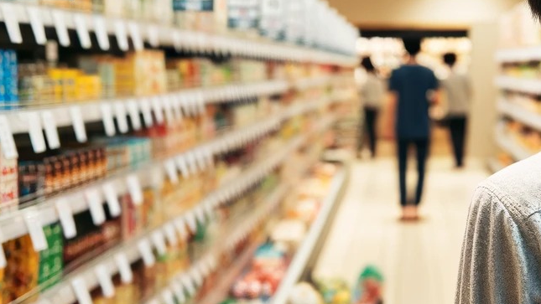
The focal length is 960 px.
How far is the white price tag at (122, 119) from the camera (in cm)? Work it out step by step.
Edges: (117, 101), (125, 133)
Physical span ≈ 11.3 cm
Span in pixels = √((125 - 117)² + (133 - 101)²) = 33 px
Distance from the camera = focal length × physical span / span in pixels = 960 × 11.3 / 33 = 328.7 cm
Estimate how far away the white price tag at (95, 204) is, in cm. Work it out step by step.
Edges: (91, 188), (100, 225)
Physical span ≈ 11.9 cm
Span in pixels = √((100 - 91)² + (225 - 188)²) = 38 px
Distance from the camera = focal length × physical span / span in pixels = 960 × 11.9 / 38 = 300.6 cm
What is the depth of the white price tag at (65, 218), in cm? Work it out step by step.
Edges: (61, 198), (72, 238)
Physical span ≈ 11.8 cm
Span in pixels = √((72 - 61)² + (238 - 198)²) = 41 px
Distance from the camera = focal length × physical span / span in pixels = 960 × 11.8 / 41 = 276.3 cm
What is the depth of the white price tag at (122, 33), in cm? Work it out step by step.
Edges: (119, 19), (124, 51)
Physical span ≈ 11.0 cm
Span in pixels = √((124 - 119)² + (51 - 19)²) = 32 px
Distance from the camera = focal length × physical span / span in pixels = 960 × 11.0 / 32 = 330.0 cm
